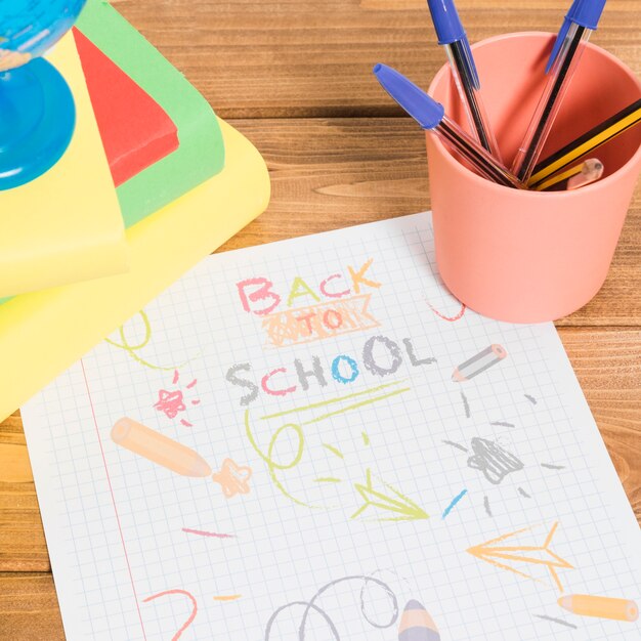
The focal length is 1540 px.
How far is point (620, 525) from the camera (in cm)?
67.9
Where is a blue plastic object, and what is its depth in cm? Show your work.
Pixel: (410, 96)
Opposite edges: (375, 67), (439, 123)
Size in pixels = sqrt((439 - 375)^2 + (123 - 67)^2) = 85 px
Real size ≈ 3.6 cm
Distance from the camera = focal length * real size / size in pixels = 1540 * 3.6 / 85 = 65.2 cm
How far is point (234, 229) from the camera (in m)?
0.765
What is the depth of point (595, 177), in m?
0.652
